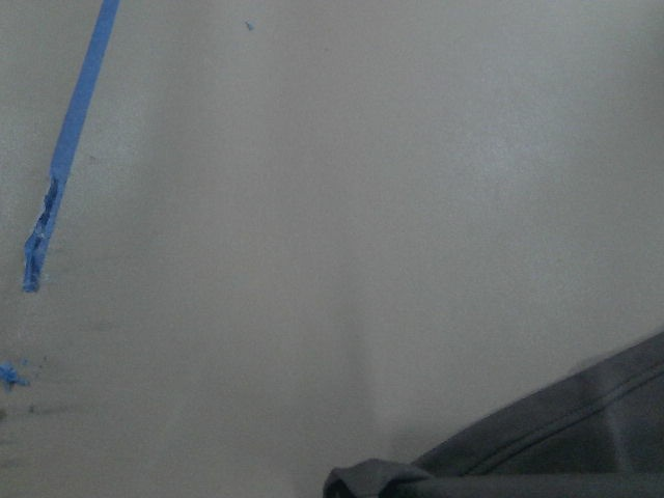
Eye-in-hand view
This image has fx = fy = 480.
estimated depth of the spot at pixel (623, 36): 27 centimetres
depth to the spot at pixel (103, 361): 20 centimetres
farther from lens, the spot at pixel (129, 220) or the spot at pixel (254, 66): the spot at pixel (254, 66)
